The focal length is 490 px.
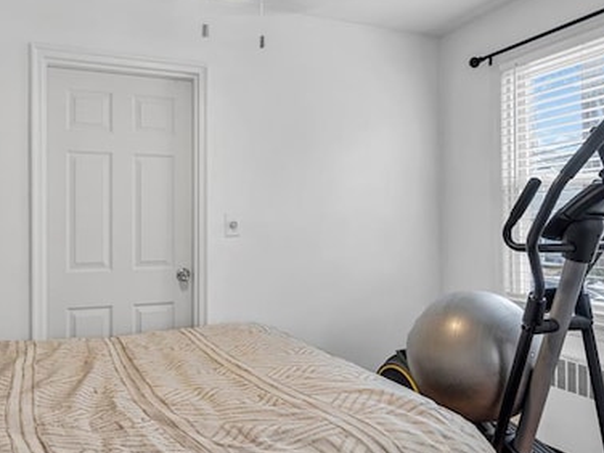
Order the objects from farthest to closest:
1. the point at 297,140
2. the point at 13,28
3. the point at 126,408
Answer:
the point at 297,140 → the point at 13,28 → the point at 126,408

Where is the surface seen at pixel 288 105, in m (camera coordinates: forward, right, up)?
(3.02, -0.10, 0.75)

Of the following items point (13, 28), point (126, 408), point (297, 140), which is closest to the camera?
point (126, 408)

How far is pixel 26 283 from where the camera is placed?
233 cm

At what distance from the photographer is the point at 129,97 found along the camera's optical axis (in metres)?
2.61

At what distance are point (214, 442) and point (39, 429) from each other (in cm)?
48

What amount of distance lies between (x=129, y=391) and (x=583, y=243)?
5.28 ft

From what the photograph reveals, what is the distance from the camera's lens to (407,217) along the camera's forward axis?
11.4 feet

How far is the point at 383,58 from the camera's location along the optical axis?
11.0 feet

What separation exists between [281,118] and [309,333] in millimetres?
1353

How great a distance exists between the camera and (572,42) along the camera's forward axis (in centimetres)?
268

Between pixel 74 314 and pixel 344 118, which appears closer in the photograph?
pixel 74 314

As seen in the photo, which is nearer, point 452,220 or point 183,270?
point 183,270

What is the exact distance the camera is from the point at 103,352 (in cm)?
203

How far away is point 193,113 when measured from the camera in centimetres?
276

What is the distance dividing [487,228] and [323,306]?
1.13 meters

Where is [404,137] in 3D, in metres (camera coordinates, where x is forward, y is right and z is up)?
(3.44, 0.68, 0.61)

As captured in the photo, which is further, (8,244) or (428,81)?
(428,81)

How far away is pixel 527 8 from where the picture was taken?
114 inches

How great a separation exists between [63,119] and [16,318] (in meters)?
1.06

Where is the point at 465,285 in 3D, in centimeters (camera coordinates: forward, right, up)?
(339, 106, -39)

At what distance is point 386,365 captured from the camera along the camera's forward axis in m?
2.64

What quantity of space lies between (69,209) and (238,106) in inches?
44.4
